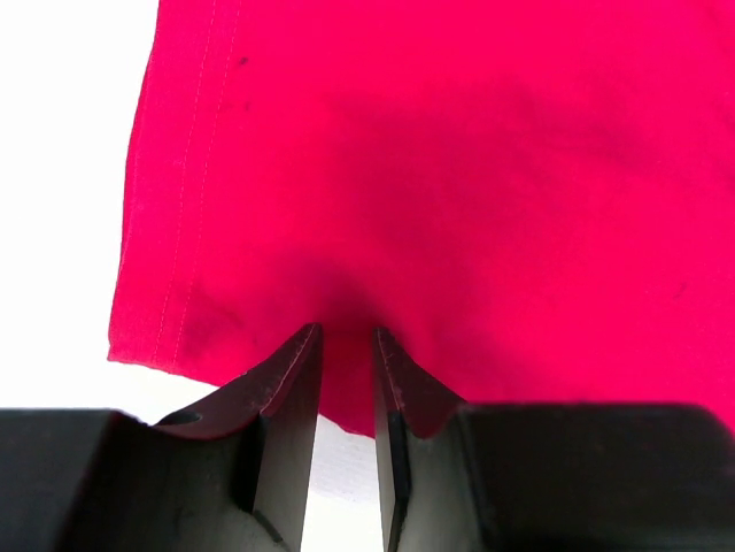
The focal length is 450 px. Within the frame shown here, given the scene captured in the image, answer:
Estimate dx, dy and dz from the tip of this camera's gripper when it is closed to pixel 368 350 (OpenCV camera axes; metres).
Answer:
(0.007, 0.006, 0.007)

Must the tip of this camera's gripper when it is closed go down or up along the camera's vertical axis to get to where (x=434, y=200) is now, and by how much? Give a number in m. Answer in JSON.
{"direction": "up", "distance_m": 0.043}

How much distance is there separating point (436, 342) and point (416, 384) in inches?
2.60

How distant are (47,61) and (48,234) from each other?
0.170 feet

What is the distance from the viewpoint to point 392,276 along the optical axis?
0.15 meters

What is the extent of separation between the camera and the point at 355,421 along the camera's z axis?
0.17 meters

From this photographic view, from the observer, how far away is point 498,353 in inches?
6.24

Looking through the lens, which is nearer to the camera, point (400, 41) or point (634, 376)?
point (400, 41)

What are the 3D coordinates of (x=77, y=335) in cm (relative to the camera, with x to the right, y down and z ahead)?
(-10.0, 1.8, 15.6)

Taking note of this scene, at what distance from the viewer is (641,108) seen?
134 mm

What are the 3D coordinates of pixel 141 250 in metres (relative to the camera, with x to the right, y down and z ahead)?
(-0.072, -0.011, 0.146)

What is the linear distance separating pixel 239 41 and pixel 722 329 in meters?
0.18

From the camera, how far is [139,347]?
0.16 meters

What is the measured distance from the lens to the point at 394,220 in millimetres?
144

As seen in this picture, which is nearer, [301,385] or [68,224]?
[301,385]

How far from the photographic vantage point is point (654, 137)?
0.447ft

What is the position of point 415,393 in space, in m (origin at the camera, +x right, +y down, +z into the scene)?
(0.010, 0.021, 0.087)

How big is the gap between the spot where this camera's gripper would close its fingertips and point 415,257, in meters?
0.03

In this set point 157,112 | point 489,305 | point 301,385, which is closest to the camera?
point 301,385

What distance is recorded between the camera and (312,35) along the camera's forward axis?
5.00 inches

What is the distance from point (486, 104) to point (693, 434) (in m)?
0.12

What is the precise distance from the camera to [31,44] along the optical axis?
127mm

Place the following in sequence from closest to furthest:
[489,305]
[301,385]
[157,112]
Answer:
[301,385], [157,112], [489,305]

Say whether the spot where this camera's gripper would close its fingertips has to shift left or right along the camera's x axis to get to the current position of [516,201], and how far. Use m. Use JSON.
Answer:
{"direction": "right", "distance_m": 0.054}

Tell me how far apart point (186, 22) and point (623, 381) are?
185mm

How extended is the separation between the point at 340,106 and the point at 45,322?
0.12m
